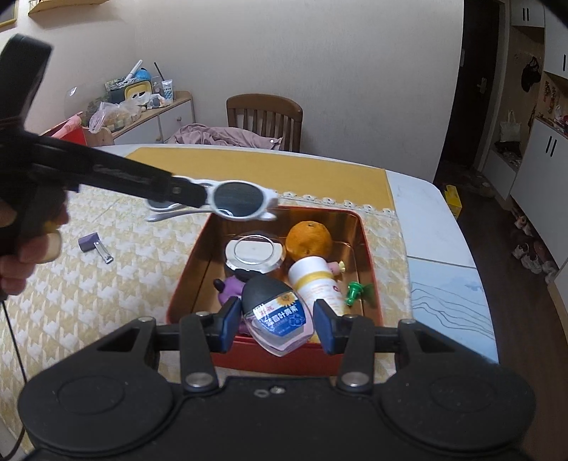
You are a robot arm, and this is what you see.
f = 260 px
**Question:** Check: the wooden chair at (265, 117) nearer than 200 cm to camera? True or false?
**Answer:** True.

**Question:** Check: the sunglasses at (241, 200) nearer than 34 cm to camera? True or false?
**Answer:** True.

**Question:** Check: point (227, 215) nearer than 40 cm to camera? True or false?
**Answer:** True.

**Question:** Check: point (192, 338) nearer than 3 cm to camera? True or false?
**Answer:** False.

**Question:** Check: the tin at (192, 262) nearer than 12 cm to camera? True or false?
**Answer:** False.

